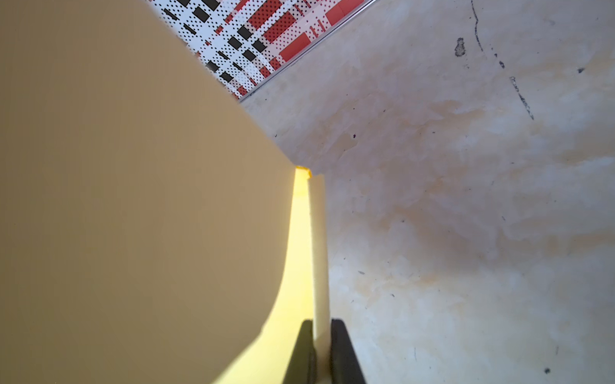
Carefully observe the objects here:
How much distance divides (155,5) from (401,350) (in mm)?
572

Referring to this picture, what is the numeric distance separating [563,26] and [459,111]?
3.48 inches

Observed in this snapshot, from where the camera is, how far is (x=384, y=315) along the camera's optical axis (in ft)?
0.69

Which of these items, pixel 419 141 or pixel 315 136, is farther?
pixel 315 136

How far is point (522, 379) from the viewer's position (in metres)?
0.15

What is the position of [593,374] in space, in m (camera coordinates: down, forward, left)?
(0.089, 0.129, -0.148)

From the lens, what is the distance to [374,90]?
301mm

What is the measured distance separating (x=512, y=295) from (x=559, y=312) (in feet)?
0.07

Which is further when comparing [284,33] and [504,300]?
[284,33]

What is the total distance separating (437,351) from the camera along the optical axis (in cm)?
17.7

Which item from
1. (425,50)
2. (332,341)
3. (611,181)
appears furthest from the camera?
(425,50)

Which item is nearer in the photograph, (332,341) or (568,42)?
(332,341)

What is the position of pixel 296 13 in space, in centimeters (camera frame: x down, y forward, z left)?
(-28.9, 44.5, 1.8)

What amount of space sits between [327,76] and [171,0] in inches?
11.61

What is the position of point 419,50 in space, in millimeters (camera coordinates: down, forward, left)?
(-145, 275, -123)

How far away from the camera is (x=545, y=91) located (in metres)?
0.18

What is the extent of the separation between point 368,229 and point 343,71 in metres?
0.21

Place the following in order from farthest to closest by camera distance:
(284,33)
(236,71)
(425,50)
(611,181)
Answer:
(236,71) > (284,33) > (425,50) > (611,181)

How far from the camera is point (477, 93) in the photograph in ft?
0.71

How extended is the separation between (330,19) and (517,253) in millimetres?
433

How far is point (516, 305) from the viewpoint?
157mm

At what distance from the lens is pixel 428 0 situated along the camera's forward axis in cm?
29.0

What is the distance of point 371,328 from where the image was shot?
0.21 m
